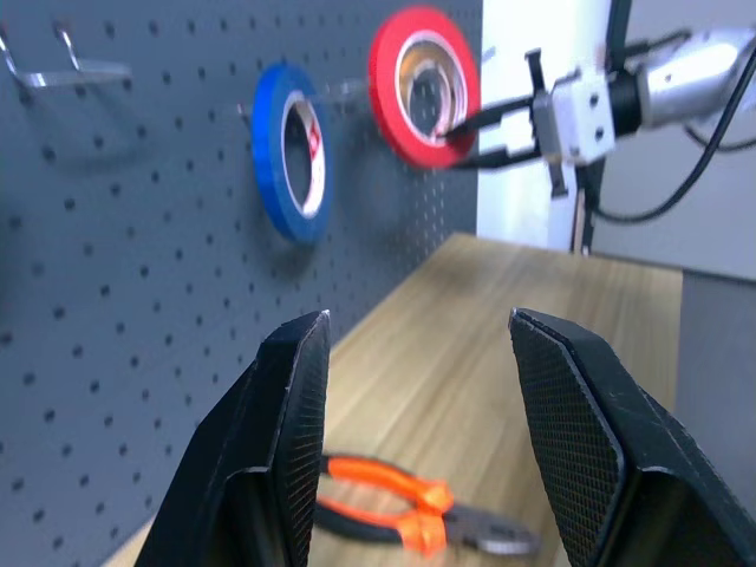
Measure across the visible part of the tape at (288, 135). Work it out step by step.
Physical size ~ 11.3 cm
Endpoints: (282, 64), (298, 241)
Size in the image = sqrt((298 - 282)**2 + (241 - 64)**2) = 178 px
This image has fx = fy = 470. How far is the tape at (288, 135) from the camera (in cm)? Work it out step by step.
Distance from the camera = focal length * physical size / size in the image = 470 * 11.3 / 178 = 29.8 cm
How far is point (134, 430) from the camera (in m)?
0.289
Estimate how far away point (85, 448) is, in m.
0.264
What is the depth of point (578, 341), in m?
0.079
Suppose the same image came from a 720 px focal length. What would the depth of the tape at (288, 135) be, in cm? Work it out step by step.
Distance from the camera = focal length * physical size / size in the image = 720 * 11.3 / 178 = 45.7 cm
